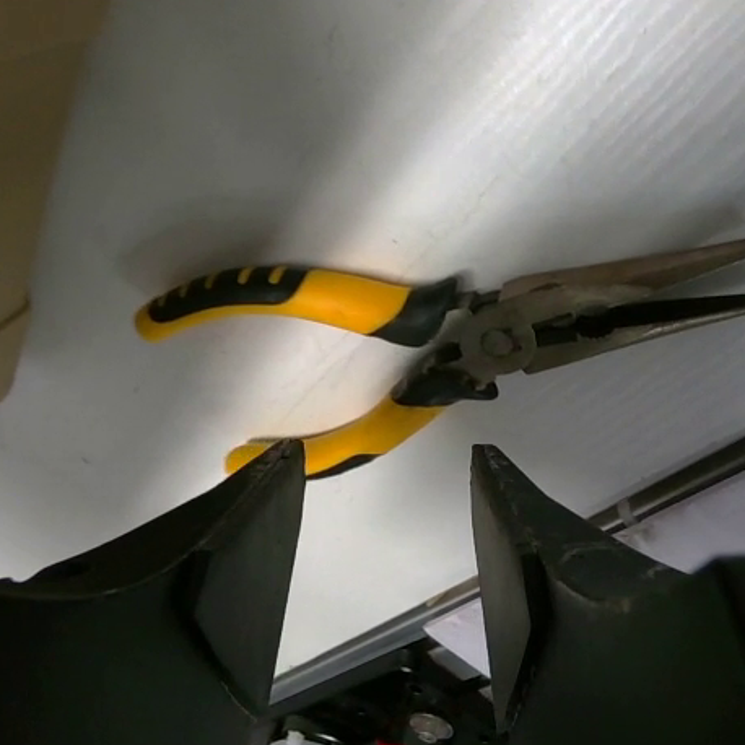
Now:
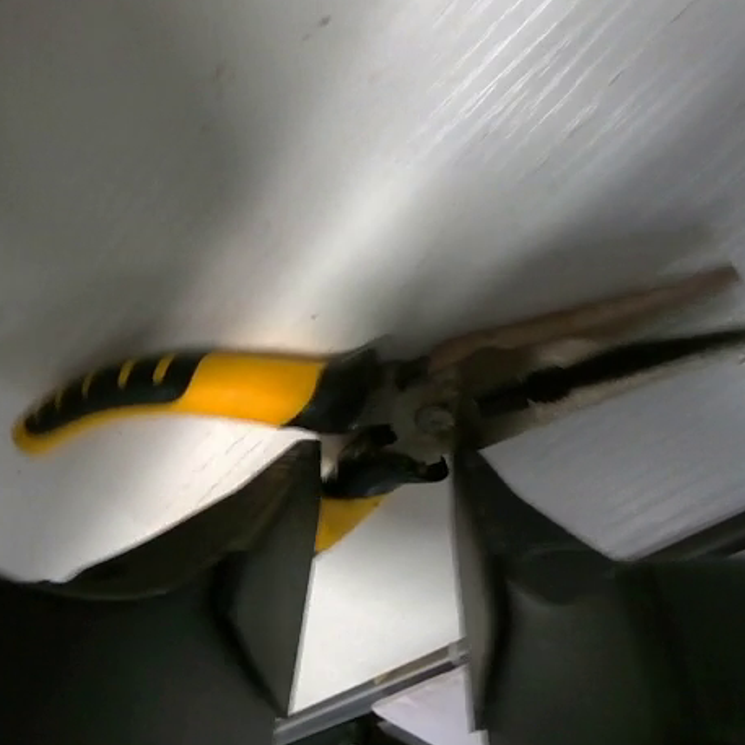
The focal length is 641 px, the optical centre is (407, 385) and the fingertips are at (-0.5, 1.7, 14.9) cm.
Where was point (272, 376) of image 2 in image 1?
[365, 293]
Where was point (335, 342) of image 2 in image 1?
[420, 269]
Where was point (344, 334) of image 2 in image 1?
[427, 262]
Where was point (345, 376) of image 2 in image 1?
[427, 299]
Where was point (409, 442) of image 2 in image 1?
[472, 361]
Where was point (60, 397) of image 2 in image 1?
[185, 291]
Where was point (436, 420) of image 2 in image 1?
[498, 344]
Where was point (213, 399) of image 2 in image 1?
[315, 306]
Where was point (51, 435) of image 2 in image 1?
[172, 324]
